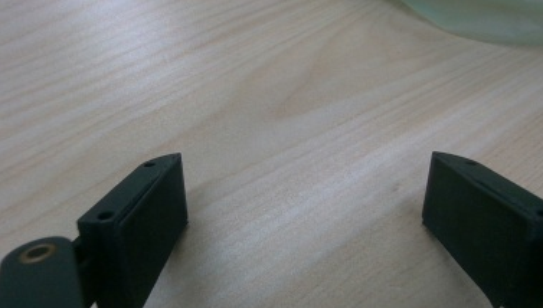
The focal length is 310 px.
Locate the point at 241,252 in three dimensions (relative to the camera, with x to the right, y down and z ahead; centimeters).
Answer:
(-1.0, 3.1, 10.1)

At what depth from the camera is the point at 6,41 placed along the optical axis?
147 millimetres

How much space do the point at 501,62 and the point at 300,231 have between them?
0.121 m

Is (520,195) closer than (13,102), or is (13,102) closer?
(520,195)

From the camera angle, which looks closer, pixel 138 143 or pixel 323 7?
pixel 138 143

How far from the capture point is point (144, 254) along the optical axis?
0.227 ft

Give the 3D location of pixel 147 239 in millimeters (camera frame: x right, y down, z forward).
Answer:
(-27, 19, 70)

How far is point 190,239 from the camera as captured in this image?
0.103m

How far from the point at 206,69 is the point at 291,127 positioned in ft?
0.155

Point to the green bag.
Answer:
[481, 7]

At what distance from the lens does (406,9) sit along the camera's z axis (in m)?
0.154

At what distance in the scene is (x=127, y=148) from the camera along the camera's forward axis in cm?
11.9

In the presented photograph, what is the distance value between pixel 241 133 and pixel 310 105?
30mm

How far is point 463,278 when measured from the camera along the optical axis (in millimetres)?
95

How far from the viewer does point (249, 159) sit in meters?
0.116

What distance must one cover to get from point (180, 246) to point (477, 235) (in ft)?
0.273

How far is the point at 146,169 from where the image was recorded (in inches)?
3.16

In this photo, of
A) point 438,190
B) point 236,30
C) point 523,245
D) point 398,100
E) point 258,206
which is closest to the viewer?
point 523,245
